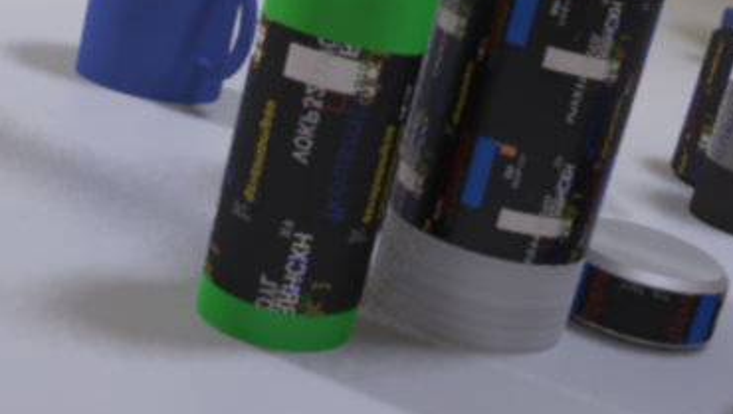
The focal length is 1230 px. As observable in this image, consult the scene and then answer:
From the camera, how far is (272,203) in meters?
0.443

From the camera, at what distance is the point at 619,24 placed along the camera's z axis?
0.465 meters

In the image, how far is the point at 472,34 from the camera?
0.475 meters

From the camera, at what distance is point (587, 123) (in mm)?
476

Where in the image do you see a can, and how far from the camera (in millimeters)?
(648, 288), 533 millimeters

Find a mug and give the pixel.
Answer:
[167,6]

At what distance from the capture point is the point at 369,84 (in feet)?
1.411

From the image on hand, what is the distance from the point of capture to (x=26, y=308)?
1.461ft

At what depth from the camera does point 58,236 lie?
1.683 ft

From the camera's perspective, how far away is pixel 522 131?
47.2 centimetres
